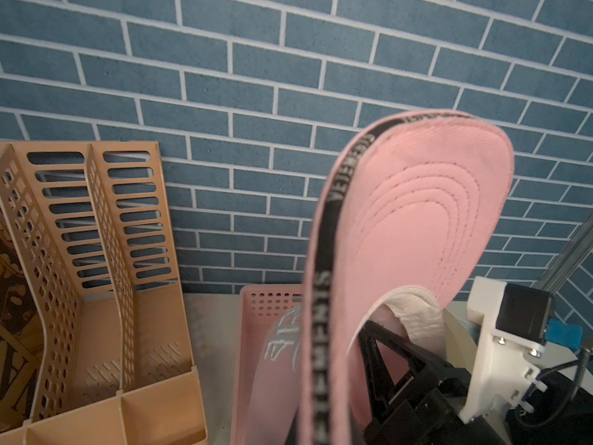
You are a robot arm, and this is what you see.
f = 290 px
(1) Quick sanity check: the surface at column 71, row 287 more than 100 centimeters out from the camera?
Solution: no
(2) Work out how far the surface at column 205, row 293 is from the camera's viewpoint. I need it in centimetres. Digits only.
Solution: 62.0
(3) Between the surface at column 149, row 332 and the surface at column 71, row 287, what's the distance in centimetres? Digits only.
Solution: 13.8
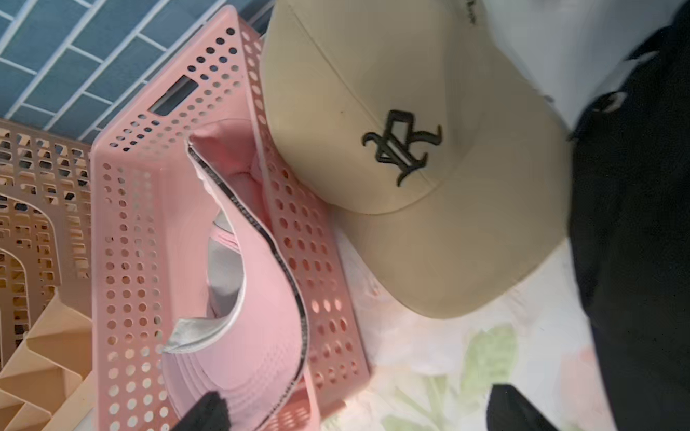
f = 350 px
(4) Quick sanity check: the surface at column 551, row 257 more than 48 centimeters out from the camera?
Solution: no
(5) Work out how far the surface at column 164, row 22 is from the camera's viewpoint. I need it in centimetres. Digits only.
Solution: 41.1
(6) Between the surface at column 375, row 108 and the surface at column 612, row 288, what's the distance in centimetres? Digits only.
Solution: 15.5
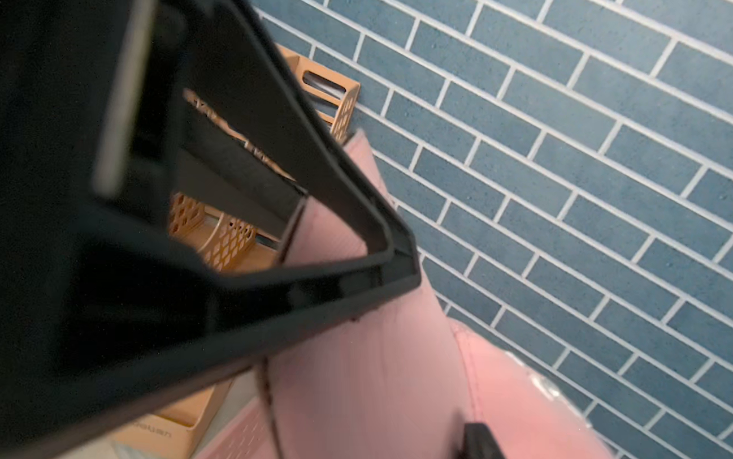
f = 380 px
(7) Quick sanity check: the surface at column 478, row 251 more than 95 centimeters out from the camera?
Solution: no
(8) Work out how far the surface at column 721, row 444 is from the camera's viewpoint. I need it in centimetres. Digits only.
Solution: 41.9
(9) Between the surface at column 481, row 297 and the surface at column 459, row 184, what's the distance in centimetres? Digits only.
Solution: 15.6
